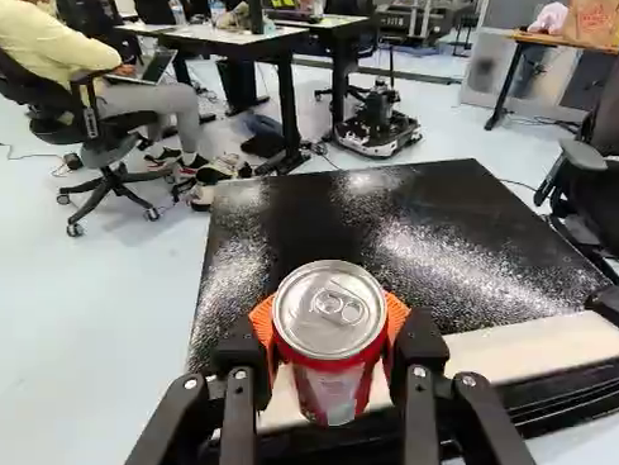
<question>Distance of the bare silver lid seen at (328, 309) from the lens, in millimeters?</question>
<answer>152 mm</answer>
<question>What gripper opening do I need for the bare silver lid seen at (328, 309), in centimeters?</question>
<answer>5.7 cm</answer>
